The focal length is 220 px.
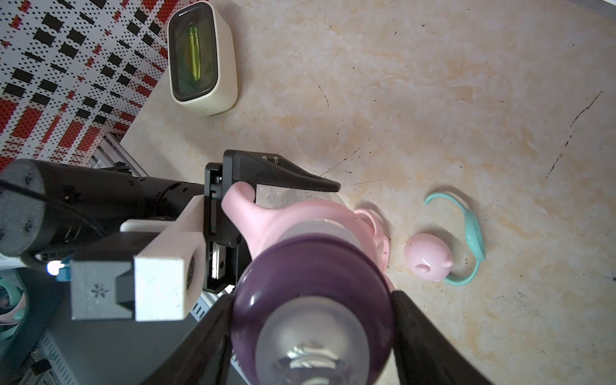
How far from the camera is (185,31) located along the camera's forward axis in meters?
0.441

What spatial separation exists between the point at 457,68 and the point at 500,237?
27.5 centimetres

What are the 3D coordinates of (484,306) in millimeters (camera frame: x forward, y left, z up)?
(341, -275, -173)

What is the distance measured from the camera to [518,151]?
346mm

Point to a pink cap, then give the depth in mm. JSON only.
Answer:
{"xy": [428, 256], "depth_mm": 332}

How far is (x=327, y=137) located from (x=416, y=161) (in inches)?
6.57

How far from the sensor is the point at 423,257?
334 mm

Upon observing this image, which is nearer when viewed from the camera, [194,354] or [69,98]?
[194,354]

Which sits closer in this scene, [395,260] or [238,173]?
[238,173]

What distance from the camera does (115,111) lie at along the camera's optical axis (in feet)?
1.806

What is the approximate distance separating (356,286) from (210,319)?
5.4 centimetres

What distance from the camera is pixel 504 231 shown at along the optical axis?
0.342 m

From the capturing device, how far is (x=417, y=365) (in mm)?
59

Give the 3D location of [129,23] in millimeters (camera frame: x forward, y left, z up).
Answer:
(475, 401, 342)

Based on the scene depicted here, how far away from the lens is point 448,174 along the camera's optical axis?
368mm

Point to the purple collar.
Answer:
[313, 267]

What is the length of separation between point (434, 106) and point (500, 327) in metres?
0.348

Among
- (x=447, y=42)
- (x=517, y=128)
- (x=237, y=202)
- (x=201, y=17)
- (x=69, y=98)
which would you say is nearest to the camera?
(x=237, y=202)

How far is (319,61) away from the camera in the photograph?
0.441m
